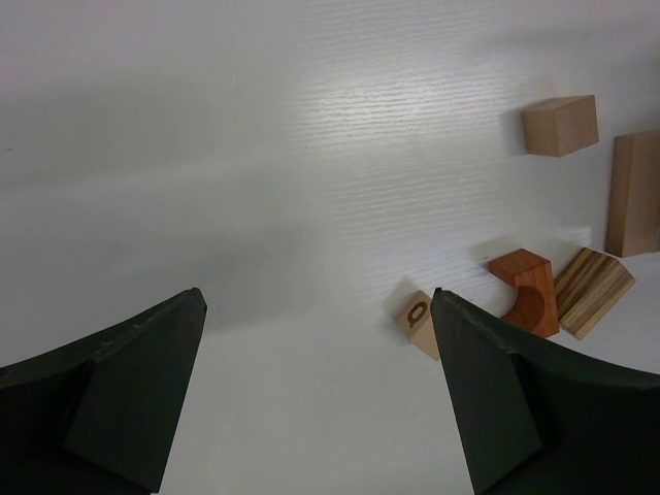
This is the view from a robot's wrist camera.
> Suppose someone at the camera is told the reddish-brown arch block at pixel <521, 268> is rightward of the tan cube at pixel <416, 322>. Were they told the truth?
Yes
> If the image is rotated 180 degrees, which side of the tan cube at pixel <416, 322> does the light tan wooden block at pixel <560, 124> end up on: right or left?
Left
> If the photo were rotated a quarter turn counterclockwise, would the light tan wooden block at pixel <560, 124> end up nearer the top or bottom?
Top
